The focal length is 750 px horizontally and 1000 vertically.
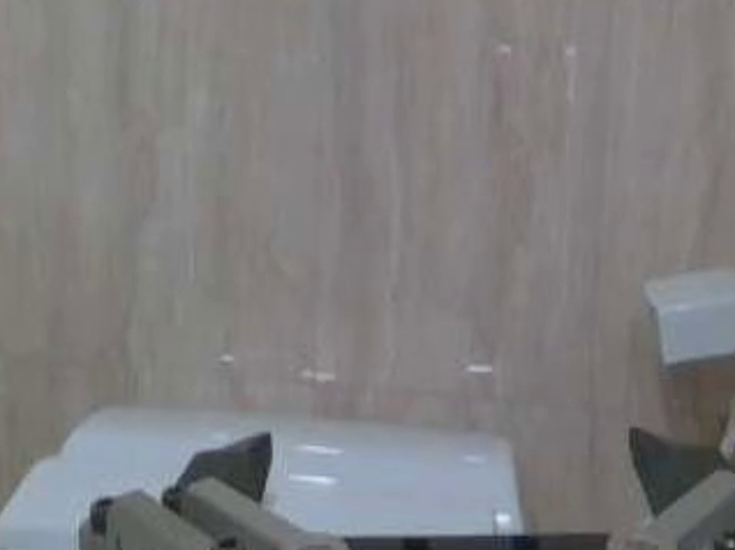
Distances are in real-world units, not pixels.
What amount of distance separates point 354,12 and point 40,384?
18.47 inches

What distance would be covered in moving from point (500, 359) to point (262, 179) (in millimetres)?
290

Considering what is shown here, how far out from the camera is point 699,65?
2.394 feet

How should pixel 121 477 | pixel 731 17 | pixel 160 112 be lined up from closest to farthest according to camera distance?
pixel 121 477 → pixel 731 17 → pixel 160 112

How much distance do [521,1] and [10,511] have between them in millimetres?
566

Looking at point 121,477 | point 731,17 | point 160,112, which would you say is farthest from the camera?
point 160,112

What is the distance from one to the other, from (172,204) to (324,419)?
0.239 meters

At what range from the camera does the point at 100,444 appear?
67.5 cm

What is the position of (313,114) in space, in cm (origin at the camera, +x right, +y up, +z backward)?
(-5.5, 12.7, -79.4)

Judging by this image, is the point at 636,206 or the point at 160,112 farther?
the point at 160,112

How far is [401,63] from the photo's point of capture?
77.4 centimetres

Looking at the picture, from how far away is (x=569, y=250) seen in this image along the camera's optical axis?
77.0 centimetres

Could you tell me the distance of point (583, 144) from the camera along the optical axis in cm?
75.6

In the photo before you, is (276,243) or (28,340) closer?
(276,243)

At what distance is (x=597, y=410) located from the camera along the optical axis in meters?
0.782

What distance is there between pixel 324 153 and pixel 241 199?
9.8 cm

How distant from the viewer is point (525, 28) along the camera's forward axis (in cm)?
75.1

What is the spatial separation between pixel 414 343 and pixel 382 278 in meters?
0.062

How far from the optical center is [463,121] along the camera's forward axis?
771mm

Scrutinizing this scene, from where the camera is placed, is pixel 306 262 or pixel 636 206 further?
pixel 306 262

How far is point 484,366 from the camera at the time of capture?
0.797 metres

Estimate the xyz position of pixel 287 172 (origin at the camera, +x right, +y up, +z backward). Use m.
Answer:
(-0.083, 0.082, -0.805)

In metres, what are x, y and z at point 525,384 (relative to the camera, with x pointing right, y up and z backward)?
(0.168, -0.086, -0.792)
